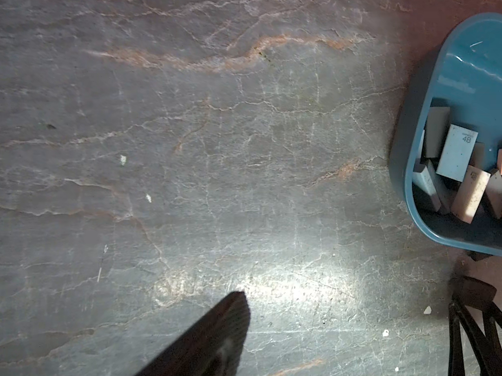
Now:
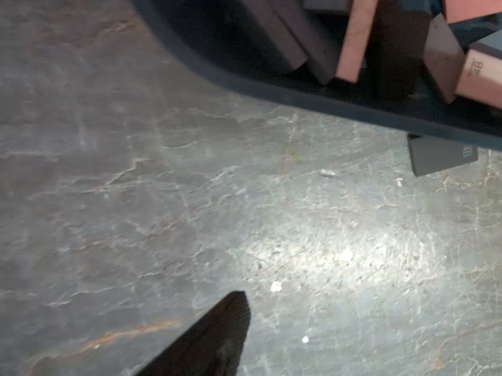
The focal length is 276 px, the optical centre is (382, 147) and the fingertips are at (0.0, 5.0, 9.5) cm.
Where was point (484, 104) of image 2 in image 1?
out of view
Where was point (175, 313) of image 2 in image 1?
[323, 354]
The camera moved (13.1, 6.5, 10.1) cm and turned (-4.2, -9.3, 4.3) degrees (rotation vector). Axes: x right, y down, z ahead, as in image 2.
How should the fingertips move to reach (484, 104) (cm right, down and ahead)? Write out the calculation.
In image 1: out of view, so can't triangulate
Estimated depth ≈ 17.5 cm
Right of the camera = (x - centre x) · depth / focal length = (484 - 382) · 17.5 / 276 = 6.5 cm
Down from the camera = (y - centre y) · depth / focal length = (104 - 147) · 17.5 / 276 = -2.7 cm
From the fingertips = (right, down, depth) - fingertips = (6.5, -2.7, 17.5) - (0.0, 5.0, 9.5) = (6.5, -7.7, 8.0) cm
Between the fingers? no
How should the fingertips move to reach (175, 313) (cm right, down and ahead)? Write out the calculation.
In image 1: (323, 354)
Lens distortion: small
Corrected for the turn = (323, 354) rotated by (4.2, 9.3, -4.3) degrees = (384, 323)
Parallax in x = 384 - 175 = 209 px
Pixels from centre = 384 - 382 = 2 px
Depth = (focal length · move right - pixels from centre · move ahead) / parallax = (276 · 13.1 - 2 · 10.1) / 209 = (3615.6 - 20.2) / 209 = 3595.4 / 209 = 17.2 cm
Right of the camera ≈ -13.0 cm
Down from the camera ≈ 9.7 cm
From the fingertips = (right, down, depth) - fingertips = (-13.0, 9.7, 17.2) - (0.0, 5.0, 9.5) = (-13.0, 4.7, 7.7) cm
Between the fingers? no
